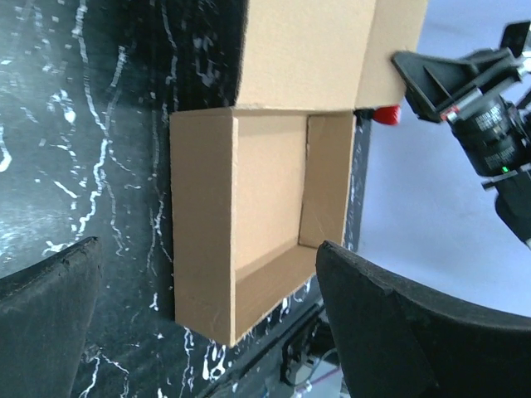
gripper has to go right for the box at (260, 152)?
Yes
Please estimate how far the box at (260, 152) lies ahead of the gripper tips along its pointing axis.
21.0cm
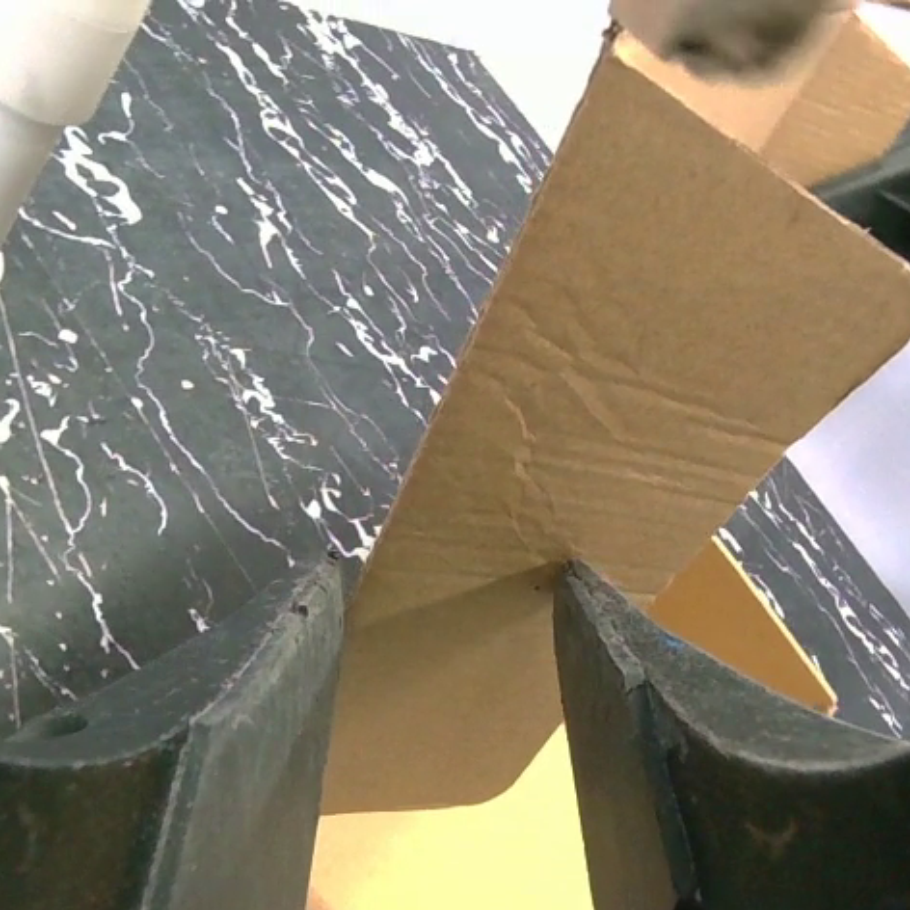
gripper has to go right for the box at (698, 307)?
Yes
Please estimate how far the box at (698, 307) lies ahead of the gripper tips along its pointing axis.
1.3cm
